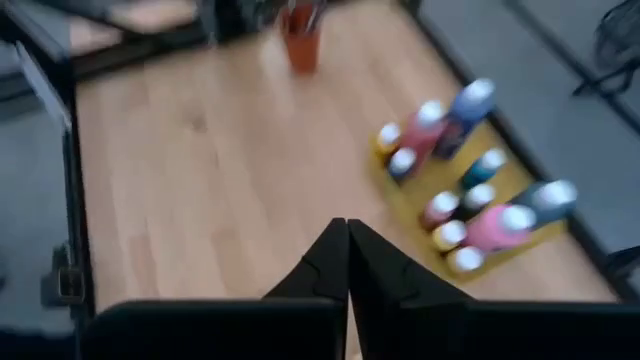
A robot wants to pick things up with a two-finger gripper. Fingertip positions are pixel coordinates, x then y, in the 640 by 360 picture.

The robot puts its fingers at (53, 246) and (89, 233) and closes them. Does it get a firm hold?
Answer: No

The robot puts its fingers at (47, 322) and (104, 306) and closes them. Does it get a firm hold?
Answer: No

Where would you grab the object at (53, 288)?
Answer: [[37, 293], [91, 277]]

